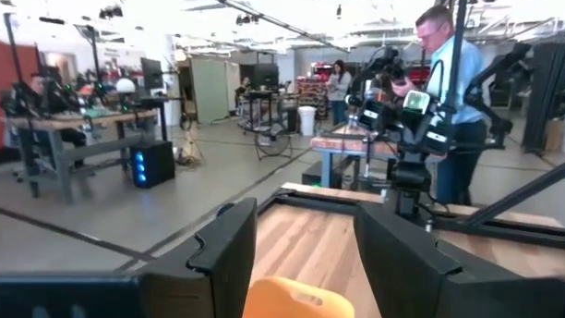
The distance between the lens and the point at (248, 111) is 5.467 meters.
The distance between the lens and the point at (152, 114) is 3.813 meters.
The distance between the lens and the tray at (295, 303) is 0.412 meters.
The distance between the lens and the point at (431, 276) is 0.062 meters.
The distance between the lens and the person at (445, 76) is 1.636 meters.
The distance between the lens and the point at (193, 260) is 0.061 meters.
